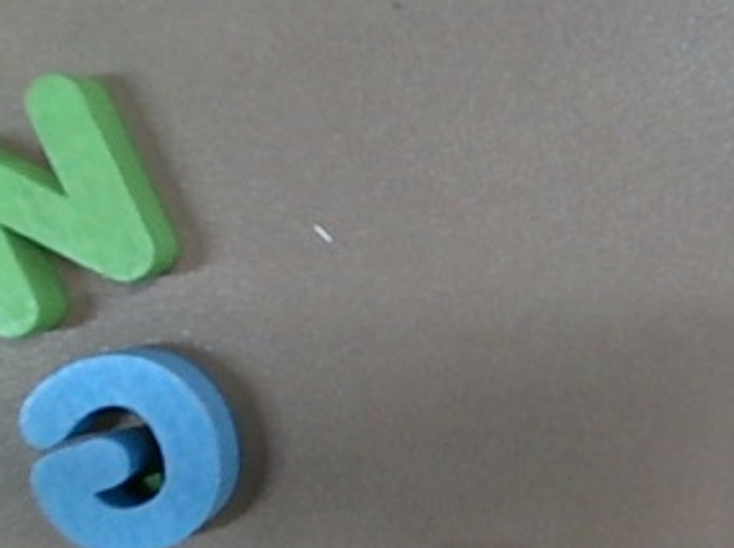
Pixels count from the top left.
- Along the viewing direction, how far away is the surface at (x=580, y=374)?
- About 14.5 centimetres.
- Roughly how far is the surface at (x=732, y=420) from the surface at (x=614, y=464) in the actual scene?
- About 1.9 centimetres.
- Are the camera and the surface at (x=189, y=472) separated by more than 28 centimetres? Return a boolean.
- False
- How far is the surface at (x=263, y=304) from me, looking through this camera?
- About 15.7 centimetres.
